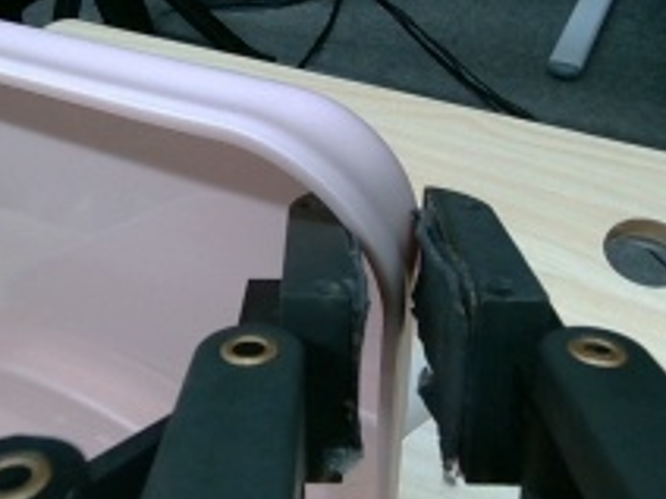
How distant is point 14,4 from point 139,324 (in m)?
1.61

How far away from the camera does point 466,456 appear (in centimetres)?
8.0

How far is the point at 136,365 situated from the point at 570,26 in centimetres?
147.0

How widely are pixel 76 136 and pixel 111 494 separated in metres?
0.11

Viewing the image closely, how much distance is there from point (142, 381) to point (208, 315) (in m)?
0.05

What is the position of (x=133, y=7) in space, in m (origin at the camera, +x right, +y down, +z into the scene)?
(-0.472, -0.573, 1.571)

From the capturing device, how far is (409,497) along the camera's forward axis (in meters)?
0.34

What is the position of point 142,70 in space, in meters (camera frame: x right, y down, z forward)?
(-0.027, -0.026, 0.096)

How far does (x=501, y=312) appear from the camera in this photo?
75mm

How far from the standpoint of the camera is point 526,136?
18.38 inches

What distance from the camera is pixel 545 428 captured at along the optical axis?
71mm

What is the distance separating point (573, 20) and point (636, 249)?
4.006 ft

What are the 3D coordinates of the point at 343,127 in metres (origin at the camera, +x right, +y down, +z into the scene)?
(0.001, -0.017, 0.092)

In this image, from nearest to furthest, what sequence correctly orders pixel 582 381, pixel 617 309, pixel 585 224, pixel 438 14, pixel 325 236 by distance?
pixel 582 381 < pixel 325 236 < pixel 617 309 < pixel 585 224 < pixel 438 14

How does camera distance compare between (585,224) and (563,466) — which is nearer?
(563,466)

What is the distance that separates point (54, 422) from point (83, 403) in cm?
1.2

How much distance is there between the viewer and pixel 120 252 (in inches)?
6.88

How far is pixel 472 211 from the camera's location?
0.10m

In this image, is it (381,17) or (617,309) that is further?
(381,17)

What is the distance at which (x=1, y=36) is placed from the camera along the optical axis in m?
0.11

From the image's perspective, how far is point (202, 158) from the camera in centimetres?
13.6

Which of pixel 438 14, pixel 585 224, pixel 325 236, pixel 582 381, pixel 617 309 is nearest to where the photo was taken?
pixel 582 381
